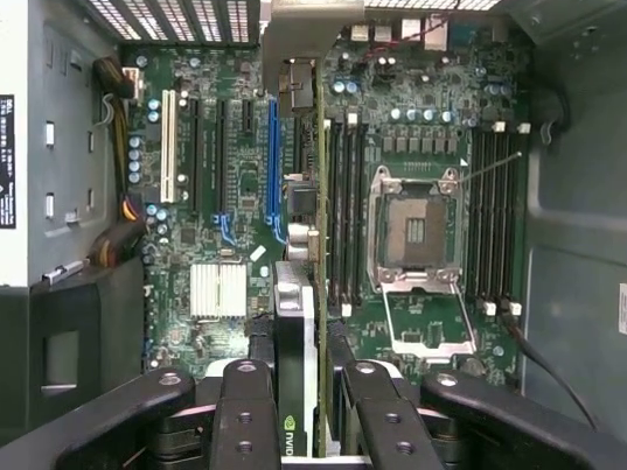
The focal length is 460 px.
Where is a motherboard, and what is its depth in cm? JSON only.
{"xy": [425, 120], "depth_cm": 36.4}
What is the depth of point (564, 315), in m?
0.327
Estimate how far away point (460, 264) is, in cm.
37.2
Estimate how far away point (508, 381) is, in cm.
37.6
